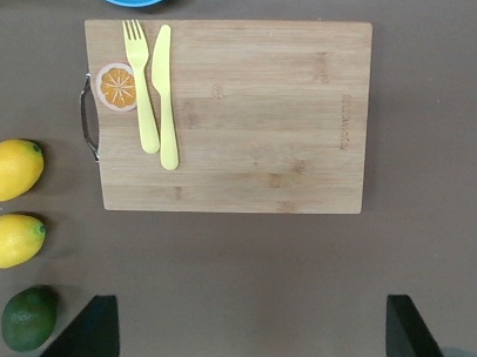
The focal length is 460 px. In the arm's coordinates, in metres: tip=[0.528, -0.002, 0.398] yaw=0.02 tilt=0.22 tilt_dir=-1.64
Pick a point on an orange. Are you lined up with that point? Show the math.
Orange: pixel (115, 80)
Going straight down, the gripper lands at: (279, 86)
Offset right in the picture ≈ -0.191 m
Offset up in the picture ≈ 0.010 m
Picture right, in the arm's axes = (cos(yaw), sin(yaw)) = (cos(0.02), sin(0.02)) = (1.000, 0.020)
Picture up, in the arm's axes = (-sin(yaw), cos(yaw)) = (-0.020, 1.000)
Move = offset right × picture right + offset up × picture up = -0.191 × (1.000, 0.020) + 0.010 × (-0.020, 1.000) = (-0.191, 0.006) m
New position = tip + move = (0.528, -0.002) + (-0.191, 0.006) = (0.337, 0.004) m
Length of the move = √((-0.191)² + 0.006²) = 0.191 m
Lined up (within 0.02 m)? 0.191 ≥ 0.02, so no
